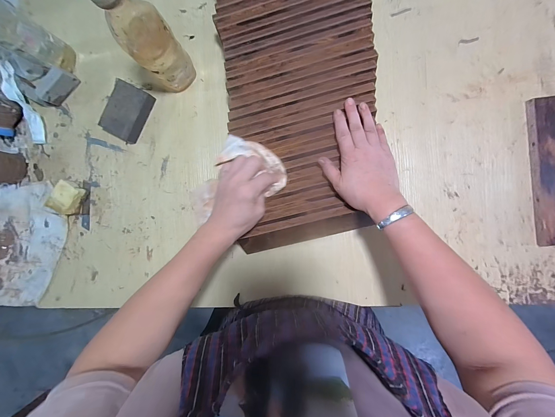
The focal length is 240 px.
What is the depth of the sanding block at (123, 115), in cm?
45.5
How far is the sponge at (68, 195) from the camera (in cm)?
46.8
